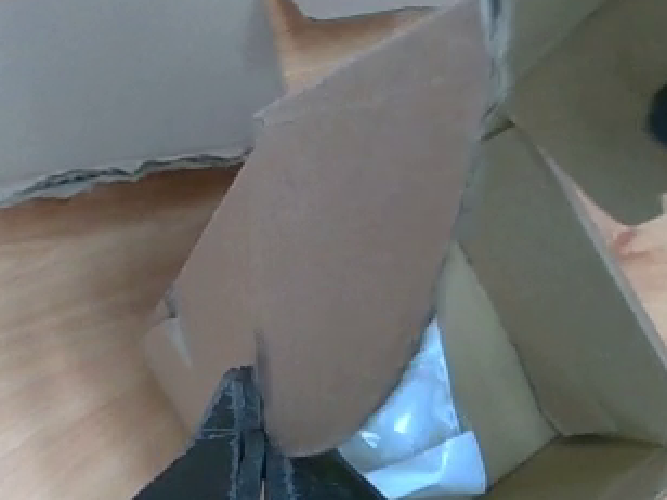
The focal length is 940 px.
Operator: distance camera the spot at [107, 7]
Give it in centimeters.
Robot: 30cm
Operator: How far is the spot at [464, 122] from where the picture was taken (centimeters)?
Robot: 10cm
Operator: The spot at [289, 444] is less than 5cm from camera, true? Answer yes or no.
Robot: No
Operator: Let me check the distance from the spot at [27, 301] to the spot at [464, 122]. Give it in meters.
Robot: 0.20m
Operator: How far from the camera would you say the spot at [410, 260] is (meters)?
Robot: 0.11m
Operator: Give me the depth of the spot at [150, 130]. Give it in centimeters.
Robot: 29cm
